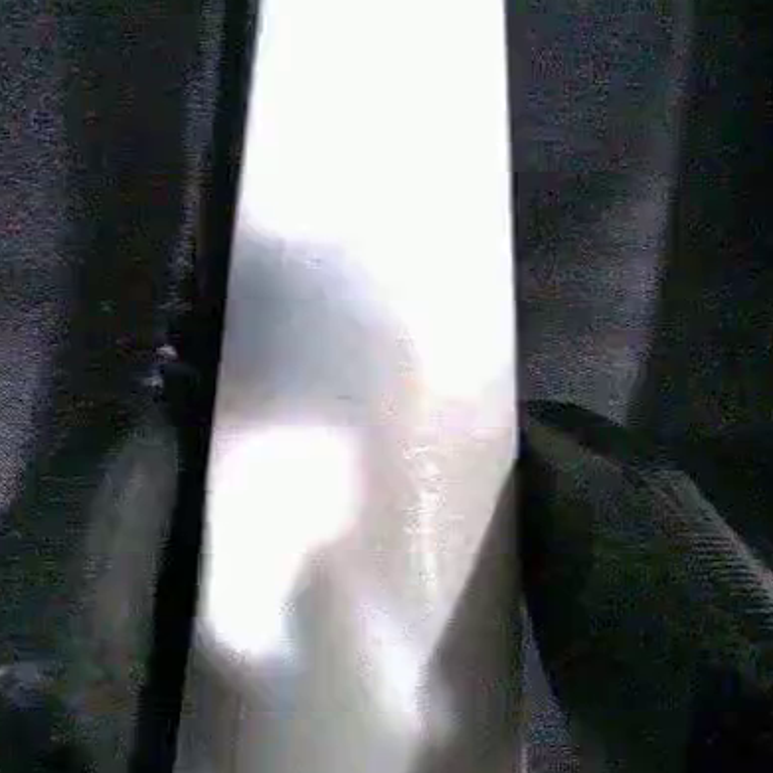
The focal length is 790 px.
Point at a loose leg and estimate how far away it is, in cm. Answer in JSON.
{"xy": [366, 188], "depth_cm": 9.6}
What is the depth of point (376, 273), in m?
0.093
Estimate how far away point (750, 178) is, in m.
0.123
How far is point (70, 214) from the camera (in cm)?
12.1
